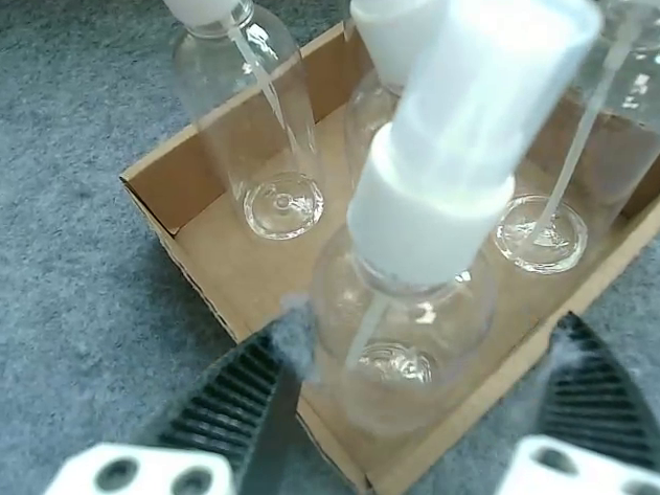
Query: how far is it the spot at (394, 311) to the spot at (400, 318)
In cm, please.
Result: 0.2cm
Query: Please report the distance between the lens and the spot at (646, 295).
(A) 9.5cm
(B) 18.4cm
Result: (B) 18.4cm
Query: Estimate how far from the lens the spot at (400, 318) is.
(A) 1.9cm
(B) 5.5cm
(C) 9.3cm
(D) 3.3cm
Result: (C) 9.3cm
